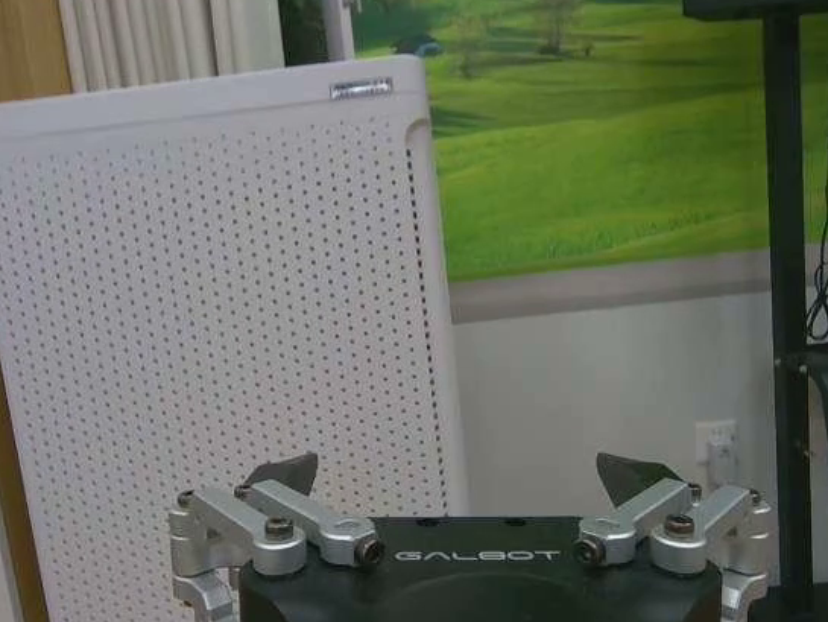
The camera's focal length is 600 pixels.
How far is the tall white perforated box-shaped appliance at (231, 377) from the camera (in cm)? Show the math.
Real size ≈ 53.7 cm
Edges: (10, 405), (450, 351)
Apparent size = √((450 − 10)² + (405 − 351)²) = 443 px
Depth = focal length × real size / apparent size = 600 × 53.7 / 443 = 72.7 cm
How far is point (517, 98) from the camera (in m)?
1.144
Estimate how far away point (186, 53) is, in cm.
101.3
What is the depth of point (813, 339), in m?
1.190
